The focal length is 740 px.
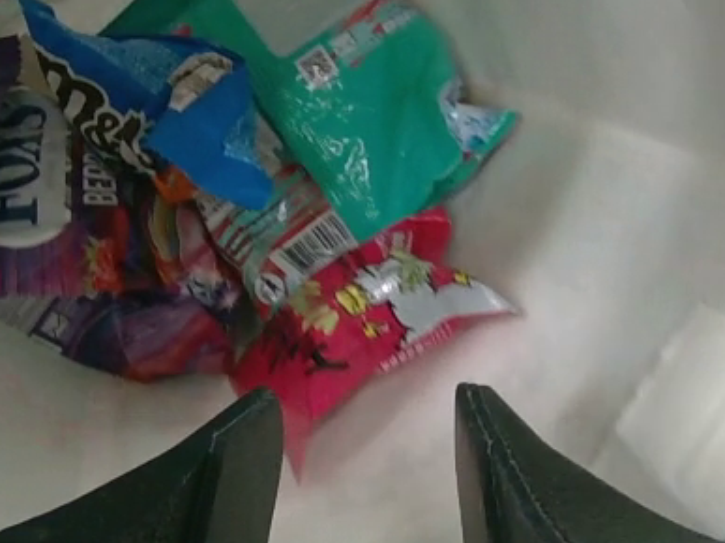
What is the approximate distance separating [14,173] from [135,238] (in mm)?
41

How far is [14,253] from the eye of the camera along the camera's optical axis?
0.706ft

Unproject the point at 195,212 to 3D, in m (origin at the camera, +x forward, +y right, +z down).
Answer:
(0.271, -0.060, -0.021)

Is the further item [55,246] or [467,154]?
[467,154]

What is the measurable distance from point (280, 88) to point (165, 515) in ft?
0.69

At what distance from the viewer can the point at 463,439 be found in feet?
0.41

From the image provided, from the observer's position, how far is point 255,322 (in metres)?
0.28

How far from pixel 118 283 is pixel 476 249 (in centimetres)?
12.1

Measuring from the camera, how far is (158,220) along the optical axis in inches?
10.12

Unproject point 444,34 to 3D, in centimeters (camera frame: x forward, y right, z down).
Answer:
(27.2, 3.0, -8.6)

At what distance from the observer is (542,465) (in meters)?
0.10

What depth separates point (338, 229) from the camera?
0.27 metres

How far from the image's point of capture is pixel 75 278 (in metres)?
0.23

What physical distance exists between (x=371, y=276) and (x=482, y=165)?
68 millimetres

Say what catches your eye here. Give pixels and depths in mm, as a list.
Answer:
- red packet (358, 319): 223 mm

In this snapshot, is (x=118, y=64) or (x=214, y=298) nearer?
(x=118, y=64)

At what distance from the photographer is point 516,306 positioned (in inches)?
9.31
